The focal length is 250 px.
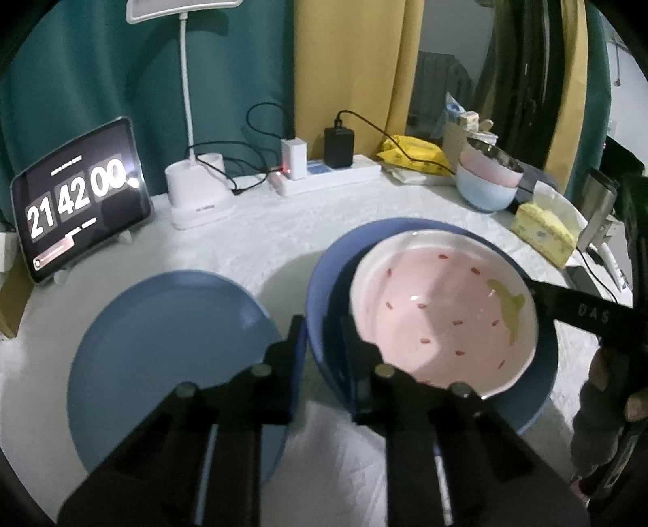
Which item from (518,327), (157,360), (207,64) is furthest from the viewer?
(207,64)

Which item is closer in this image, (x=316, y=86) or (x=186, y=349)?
(x=186, y=349)

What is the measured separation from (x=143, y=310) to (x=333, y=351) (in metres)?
0.173

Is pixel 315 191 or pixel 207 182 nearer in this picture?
pixel 207 182

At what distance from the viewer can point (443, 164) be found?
0.401 meters

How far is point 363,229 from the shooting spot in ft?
0.573

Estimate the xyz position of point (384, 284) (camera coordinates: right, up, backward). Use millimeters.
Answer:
(44, -16, -171)

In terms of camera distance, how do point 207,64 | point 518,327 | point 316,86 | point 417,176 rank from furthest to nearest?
point 417,176
point 316,86
point 207,64
point 518,327

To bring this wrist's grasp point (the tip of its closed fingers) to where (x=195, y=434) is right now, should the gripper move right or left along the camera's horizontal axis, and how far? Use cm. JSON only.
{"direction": "left", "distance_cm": 3.7}

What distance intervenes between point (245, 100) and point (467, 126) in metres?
0.427

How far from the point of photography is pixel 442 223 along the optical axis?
0.191 metres

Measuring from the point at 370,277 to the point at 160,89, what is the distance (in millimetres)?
396

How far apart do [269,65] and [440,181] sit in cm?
37.4

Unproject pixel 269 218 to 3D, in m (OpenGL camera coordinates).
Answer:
(-0.070, 0.058, -0.327)

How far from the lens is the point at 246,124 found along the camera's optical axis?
14.25 inches

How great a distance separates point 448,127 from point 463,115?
0.053 metres

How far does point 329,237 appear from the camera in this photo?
30.1cm

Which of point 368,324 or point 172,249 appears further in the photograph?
point 172,249

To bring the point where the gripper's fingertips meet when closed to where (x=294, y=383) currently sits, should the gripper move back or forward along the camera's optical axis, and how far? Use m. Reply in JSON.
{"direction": "back", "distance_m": 0.052}

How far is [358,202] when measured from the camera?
36.7 cm

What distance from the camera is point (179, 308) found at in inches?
7.18

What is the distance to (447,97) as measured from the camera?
0.431m

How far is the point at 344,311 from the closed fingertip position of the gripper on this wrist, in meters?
0.019

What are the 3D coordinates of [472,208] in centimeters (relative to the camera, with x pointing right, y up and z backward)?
(26.2, 9.2, -37.1)

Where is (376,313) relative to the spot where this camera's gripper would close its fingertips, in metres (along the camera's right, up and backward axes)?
(0.037, -0.001, -0.035)

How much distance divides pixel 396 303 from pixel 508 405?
11.2 centimetres

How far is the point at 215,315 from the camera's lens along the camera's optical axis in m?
0.179
